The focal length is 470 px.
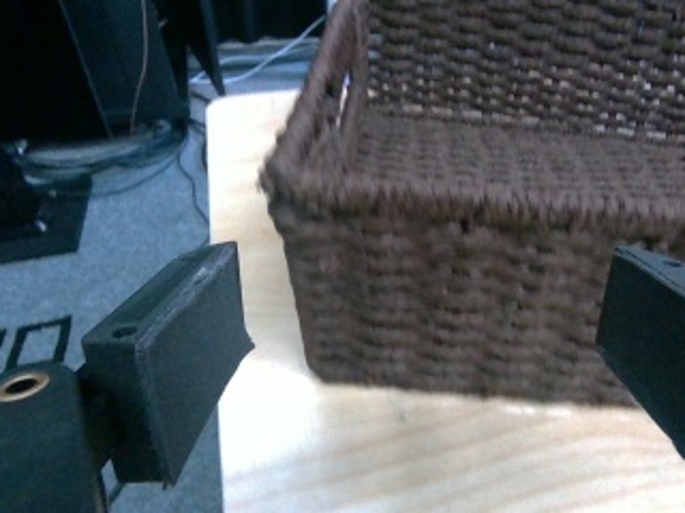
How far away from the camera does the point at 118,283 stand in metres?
1.106

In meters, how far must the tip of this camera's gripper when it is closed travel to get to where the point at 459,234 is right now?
0.040

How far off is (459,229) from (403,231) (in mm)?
18

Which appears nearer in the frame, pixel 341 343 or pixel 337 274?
pixel 337 274

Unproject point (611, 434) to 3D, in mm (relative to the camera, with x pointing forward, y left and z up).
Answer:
(200, -121, -81)

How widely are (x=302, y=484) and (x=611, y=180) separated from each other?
11.50 inches

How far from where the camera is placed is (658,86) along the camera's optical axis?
0.337 metres

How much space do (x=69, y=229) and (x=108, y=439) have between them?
1330 mm

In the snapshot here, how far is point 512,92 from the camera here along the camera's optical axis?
36.2 centimetres

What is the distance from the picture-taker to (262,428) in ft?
0.689

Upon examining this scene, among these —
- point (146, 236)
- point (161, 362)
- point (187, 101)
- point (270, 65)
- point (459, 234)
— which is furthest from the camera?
point (270, 65)

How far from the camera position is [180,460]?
0.075 meters

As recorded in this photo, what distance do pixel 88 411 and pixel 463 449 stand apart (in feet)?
0.567

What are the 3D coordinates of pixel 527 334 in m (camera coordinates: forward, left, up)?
(0.177, -0.073, -0.031)

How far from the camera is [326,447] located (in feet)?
0.664

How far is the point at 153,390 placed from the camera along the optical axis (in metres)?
0.068

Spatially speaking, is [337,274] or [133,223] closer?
[337,274]

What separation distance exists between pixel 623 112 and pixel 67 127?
4.441ft

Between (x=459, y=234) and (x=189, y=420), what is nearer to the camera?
(x=189, y=420)

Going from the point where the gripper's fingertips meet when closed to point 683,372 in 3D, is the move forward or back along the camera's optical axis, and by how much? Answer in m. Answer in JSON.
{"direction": "back", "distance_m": 0.040}

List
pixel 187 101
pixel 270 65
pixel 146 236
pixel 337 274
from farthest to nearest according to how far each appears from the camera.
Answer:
1. pixel 270 65
2. pixel 187 101
3. pixel 146 236
4. pixel 337 274

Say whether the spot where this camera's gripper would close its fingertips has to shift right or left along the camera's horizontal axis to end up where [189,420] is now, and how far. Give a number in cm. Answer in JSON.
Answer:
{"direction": "left", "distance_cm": 4.4}

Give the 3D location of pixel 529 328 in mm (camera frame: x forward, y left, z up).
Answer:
(174, -72, -28)

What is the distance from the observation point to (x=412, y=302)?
0.565ft

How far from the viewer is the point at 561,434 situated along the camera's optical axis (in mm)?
201

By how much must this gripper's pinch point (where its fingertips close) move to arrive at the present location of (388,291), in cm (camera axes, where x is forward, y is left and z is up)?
(5.7, 0.1, -0.5)

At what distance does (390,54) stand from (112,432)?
349 mm
